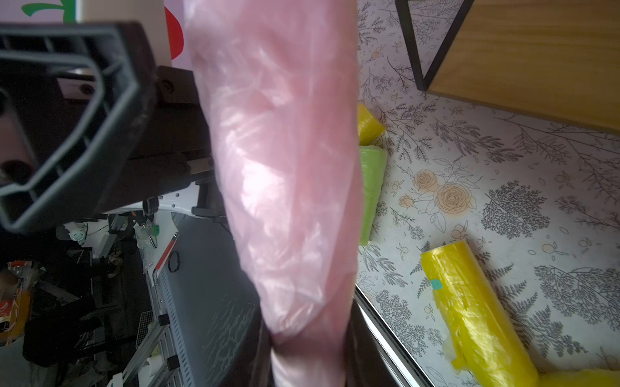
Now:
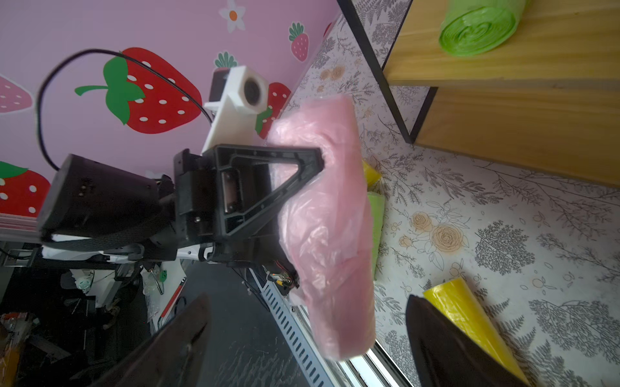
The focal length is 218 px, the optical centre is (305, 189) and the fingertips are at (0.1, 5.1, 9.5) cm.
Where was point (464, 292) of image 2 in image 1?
[466, 256]
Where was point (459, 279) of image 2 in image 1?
[461, 241]
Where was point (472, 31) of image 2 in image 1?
out of view
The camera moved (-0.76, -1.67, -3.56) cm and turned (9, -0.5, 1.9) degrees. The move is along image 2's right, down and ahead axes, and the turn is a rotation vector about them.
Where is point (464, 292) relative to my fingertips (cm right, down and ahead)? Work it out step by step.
Match in image 1: (466, 256)
Lens distortion: small
Corrected for the turn = (466, 256) rotated by (-9, 0.5, -1.9) degrees = (482, 290)
Parallax in x = 482 - 464 = 18 px
Pixels from centre = 482 - 305 = 177 px
Depth = (focal length * move right - pixels from centre * move ahead) / parallax = (218 * (-0.76) - 177 * (-3.56)) / 18 = (-165.68 - (-630.12)) / 18 = 464.44 / 18 = 25.8 cm
Right of the camera: about 18.9 cm
Down from the camera: about 11.5 cm
From the fingertips = (right, down, depth) - fingertips = (18.9, 11.5, 25.8) - (0.1, 5.1, 9.5) = (18.8, 6.4, 16.3) cm
Between the fingers? no
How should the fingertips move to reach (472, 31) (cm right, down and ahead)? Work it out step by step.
Match in image 1: out of view, so can't triangulate
Depth by eye: about 18.0 cm
Right of the camera: about 13.9 cm
Down from the camera: about -12.3 cm
From the fingertips = (right, down, depth) - fingertips = (13.9, -12.3, 18.0) - (0.1, 5.1, 9.5) = (13.8, -17.4, 8.5) cm
Between the fingers? no
